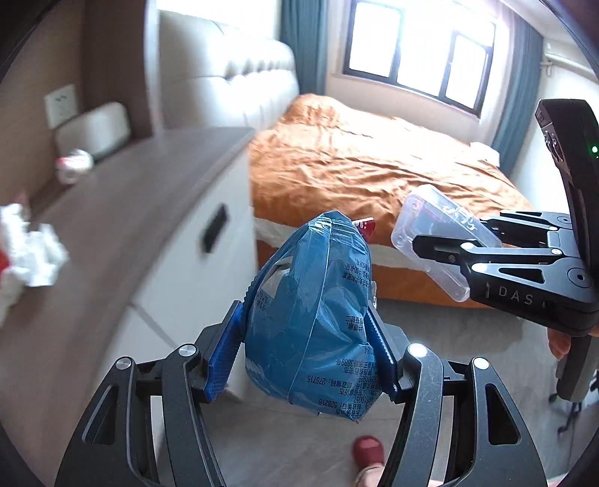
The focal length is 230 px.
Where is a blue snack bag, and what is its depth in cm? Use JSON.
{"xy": [311, 318], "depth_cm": 8.7}
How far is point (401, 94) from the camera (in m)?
1.736
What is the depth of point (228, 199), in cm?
32.8
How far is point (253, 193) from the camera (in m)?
0.676
